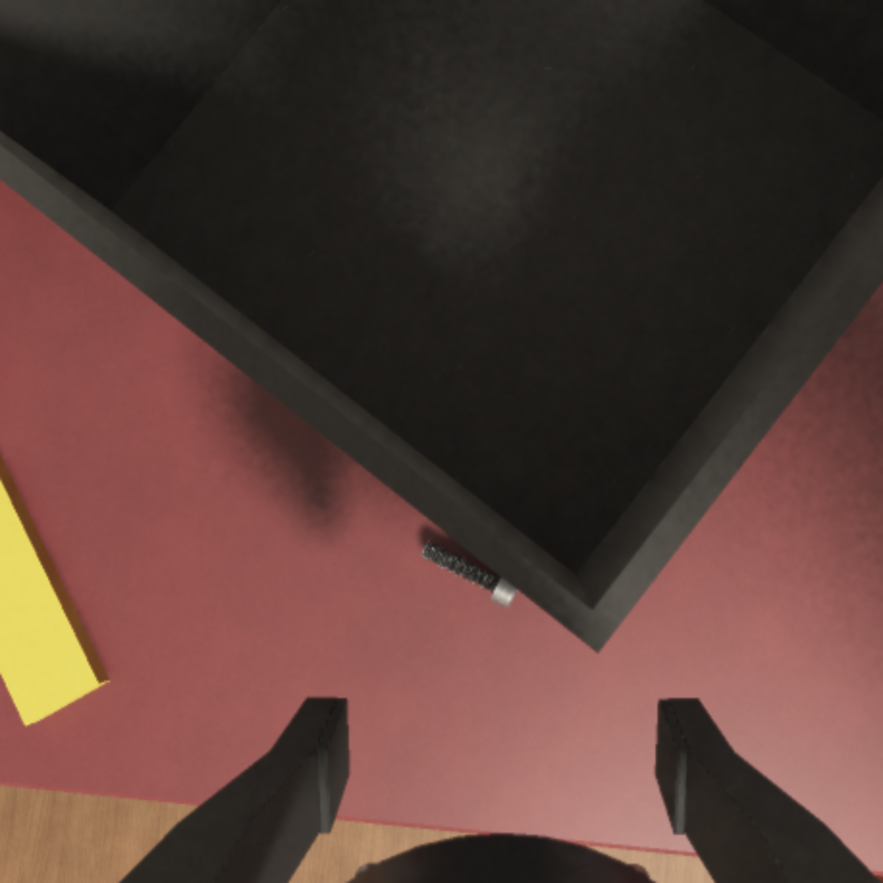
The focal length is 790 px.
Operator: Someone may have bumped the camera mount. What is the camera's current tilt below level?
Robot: about 79 degrees
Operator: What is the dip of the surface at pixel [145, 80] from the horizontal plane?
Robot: about 90 degrees
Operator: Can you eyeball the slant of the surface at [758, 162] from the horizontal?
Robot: about 0 degrees
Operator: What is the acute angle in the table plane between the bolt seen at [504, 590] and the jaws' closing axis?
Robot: about 27 degrees
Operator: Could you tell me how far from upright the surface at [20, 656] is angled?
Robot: about 90 degrees
